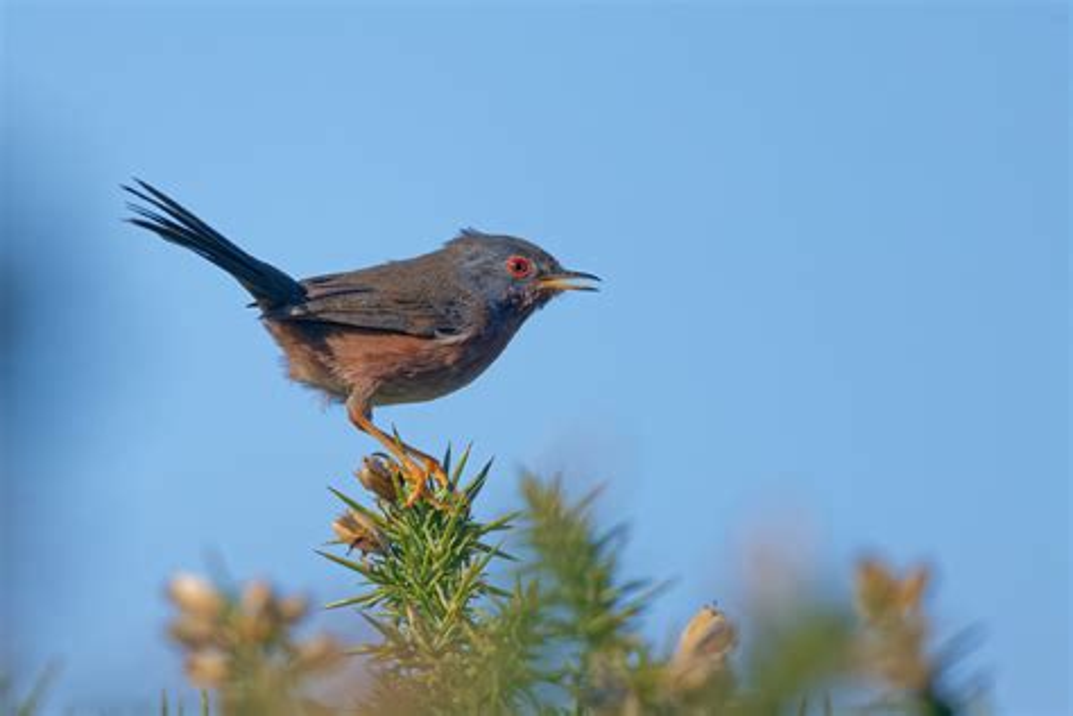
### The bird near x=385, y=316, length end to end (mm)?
119 mm

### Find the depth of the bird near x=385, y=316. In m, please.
0.48 m

